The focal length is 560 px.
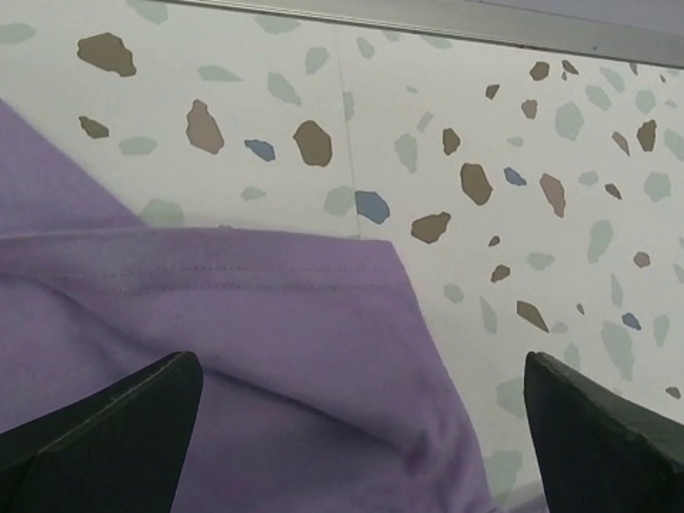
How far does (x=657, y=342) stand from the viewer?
24.3 centimetres

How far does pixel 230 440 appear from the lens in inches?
7.17

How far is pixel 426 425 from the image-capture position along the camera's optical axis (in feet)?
0.662

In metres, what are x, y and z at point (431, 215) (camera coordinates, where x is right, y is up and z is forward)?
(0.037, 0.017, 0.225)

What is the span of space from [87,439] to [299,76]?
0.166m

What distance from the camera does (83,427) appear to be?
0.313 feet

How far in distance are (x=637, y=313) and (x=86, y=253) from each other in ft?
0.740

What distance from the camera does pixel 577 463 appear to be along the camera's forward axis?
0.339ft

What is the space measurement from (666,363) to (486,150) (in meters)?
0.128

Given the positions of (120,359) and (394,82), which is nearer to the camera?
(120,359)

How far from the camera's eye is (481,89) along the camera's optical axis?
249 millimetres

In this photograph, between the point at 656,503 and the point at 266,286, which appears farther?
the point at 266,286

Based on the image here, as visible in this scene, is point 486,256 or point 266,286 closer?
point 266,286

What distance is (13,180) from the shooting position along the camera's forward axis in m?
0.183

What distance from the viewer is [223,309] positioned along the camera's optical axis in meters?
0.191

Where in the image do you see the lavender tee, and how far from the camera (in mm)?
(210, 340), 187 mm

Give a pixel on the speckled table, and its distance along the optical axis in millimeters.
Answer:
(610, 183), 258 millimeters

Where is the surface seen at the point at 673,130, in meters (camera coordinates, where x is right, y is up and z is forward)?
(0.175, 0.067, 0.281)

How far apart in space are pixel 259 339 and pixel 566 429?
11.1cm
